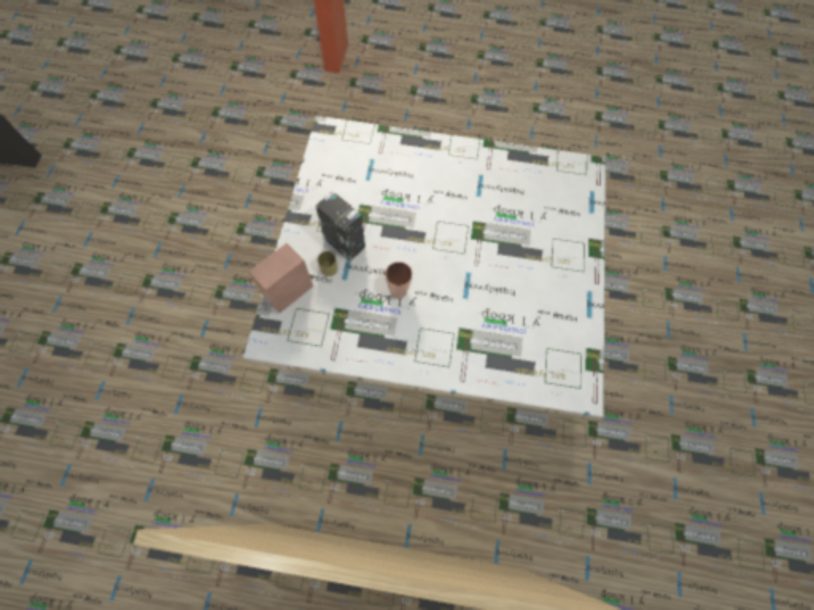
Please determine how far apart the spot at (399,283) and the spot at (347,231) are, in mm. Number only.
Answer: 165
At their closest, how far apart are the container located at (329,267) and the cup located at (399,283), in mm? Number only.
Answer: 114
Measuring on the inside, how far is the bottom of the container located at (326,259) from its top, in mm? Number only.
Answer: 42
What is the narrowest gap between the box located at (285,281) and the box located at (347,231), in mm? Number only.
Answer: 90
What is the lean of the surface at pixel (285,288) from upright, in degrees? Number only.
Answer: 0
